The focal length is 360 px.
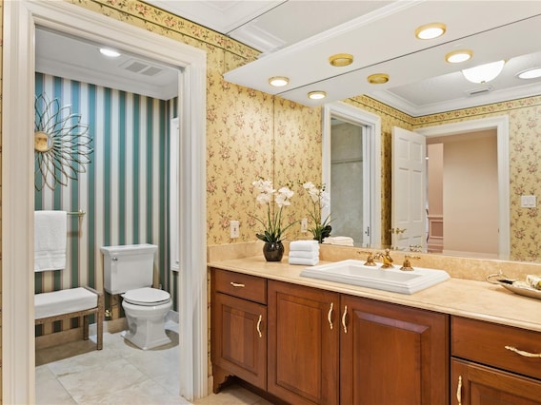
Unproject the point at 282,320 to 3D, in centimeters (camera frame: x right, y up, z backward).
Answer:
(6, -63, -190)

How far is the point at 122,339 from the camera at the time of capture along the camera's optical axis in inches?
131

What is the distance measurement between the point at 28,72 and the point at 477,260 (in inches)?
90.3

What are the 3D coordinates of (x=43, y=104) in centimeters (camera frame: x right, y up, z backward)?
(-197, 86, -319)

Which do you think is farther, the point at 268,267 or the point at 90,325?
the point at 90,325

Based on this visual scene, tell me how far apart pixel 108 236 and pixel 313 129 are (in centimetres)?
229

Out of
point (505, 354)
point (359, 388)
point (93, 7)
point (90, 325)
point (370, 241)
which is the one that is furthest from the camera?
point (90, 325)

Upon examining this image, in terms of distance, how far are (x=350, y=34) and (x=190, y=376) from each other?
217 centimetres

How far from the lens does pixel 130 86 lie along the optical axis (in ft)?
11.8

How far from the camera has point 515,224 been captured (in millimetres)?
1628

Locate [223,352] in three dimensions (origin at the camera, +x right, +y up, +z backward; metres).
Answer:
(-0.29, -0.94, -2.26)

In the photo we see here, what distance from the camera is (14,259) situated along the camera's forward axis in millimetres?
1631

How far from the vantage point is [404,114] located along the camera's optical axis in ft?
6.69

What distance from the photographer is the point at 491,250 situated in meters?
1.69

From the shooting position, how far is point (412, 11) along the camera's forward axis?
5.04 feet

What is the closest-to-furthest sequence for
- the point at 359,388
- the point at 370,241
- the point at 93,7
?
the point at 359,388 < the point at 93,7 < the point at 370,241

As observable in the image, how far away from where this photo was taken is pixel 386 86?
213cm

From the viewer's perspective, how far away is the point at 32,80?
5.54 ft

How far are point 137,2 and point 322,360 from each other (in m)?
2.15

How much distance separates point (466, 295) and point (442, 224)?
462mm

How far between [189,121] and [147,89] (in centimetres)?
181

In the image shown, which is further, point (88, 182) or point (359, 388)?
point (88, 182)

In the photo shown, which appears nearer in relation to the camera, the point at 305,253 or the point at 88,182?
the point at 305,253
